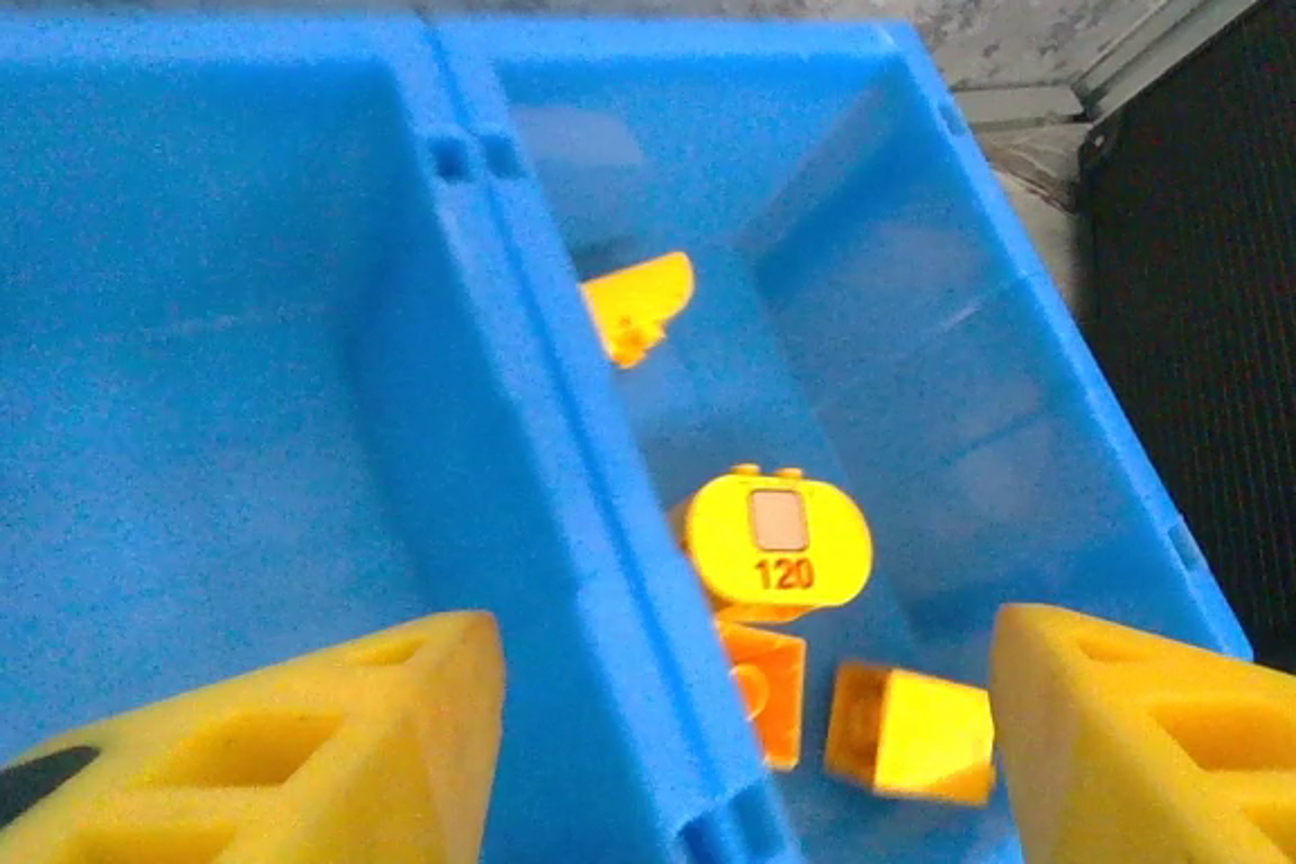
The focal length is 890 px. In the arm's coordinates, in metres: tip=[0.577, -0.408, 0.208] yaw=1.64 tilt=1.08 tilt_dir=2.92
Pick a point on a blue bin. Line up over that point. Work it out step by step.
Blue bin: pixel (318, 408)
Where the gripper would land: (557, 730)
Offset right in the picture: about -0.048 m
Offset up in the picture: about 0.092 m
Picture right, in the arm's axes = (cos(yaw), sin(yaw)) = (cos(1.64), sin(1.64)) = (-0.069, 0.998)
Picture up, in the arm's axes = (-sin(yaw), cos(yaw)) = (-0.998, -0.069)
Move = offset right * picture right + offset up * picture up = -0.048 * (-0.069, 0.998) + 0.092 * (-0.998, -0.069) = (-0.089, -0.054) m
Goal = tip + move = (0.577, -0.408) + (-0.089, -0.054) = (0.488, -0.462) m
Distance to move = sqrt((-0.089)^2 + (-0.054)^2) = 0.104 m
Lined up already (within 0.02 m)? 0.104 >= 0.02, so no
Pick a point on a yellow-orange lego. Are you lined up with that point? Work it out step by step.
Yellow-orange lego: pixel (912, 734)
Where the gripper would land: (557, 730)
Offset right in the picture: about 0.128 m
Offset up in the picture: about 0.016 m
Picture right, in the arm's axes = (cos(yaw), sin(yaw)) = (cos(1.64), sin(1.64)) = (-0.069, 0.998)
Picture up, in the arm's axes = (-sin(yaw), cos(yaw)) = (-0.998, -0.069)
Move = offset right * picture right + offset up * picture up = 0.128 * (-0.069, 0.998) + 0.016 * (-0.998, -0.069) = (-0.025, 0.127) m
Goal = tip + move = (0.577, -0.408) + (-0.025, 0.127) = (0.552, -0.281) m
Distance to move = sqrt((-0.025)^2 + 0.127^2) = 0.129 m
Lined up (within 0.02 m)? 0.129 >= 0.02, so no
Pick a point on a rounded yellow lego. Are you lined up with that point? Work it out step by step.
Rounded yellow lego: pixel (777, 543)
Where the gripper would land: (557, 730)
Offset right in the picture: about 0.083 m
Offset up in the picture: about 0.065 m
Picture right, in the arm's axes = (cos(yaw), sin(yaw)) = (cos(1.64), sin(1.64)) = (-0.069, 0.998)
Picture up, in the arm's axes = (-sin(yaw), cos(yaw)) = (-0.998, -0.069)
Move = offset right * picture right + offset up * picture up = 0.083 * (-0.069, 0.998) + 0.065 * (-0.998, -0.069) = (-0.071, 0.078) m
Goal = tip + move = (0.577, -0.408) + (-0.071, 0.078) = (0.506, -0.330) m
Distance to move = sqrt((-0.071)^2 + 0.078^2) = 0.105 m
Lined up (within 0.02 m)? 0.105 >= 0.02, so no
